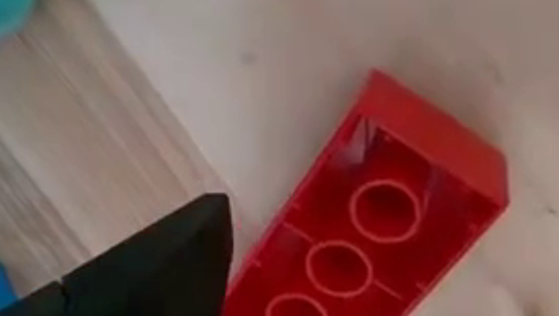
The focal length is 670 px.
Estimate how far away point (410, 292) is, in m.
0.12
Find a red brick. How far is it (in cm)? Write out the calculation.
Pixel: (361, 241)
Edges: (290, 200), (428, 295)
Apparent size = sqrt((428 - 290)^2 + (295 - 200)^2) = 168 px
Physical size: about 3.1 cm
Distance = focal length * physical size / apparent size = 670 * 3.1 / 168 = 12.4 cm
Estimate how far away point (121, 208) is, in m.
0.16
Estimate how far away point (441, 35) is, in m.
0.13
